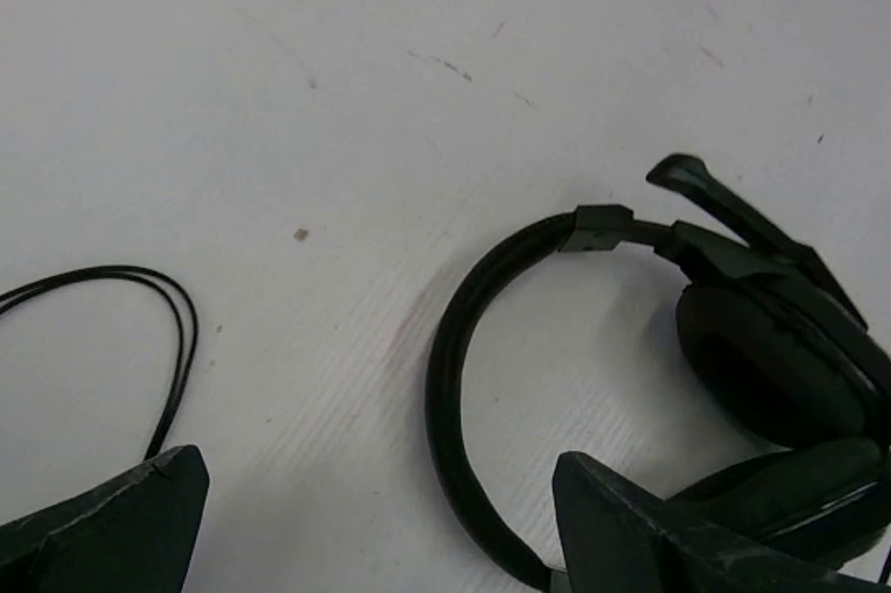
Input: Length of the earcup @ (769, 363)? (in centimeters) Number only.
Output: 8.2
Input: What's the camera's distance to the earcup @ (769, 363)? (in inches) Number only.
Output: 9.5
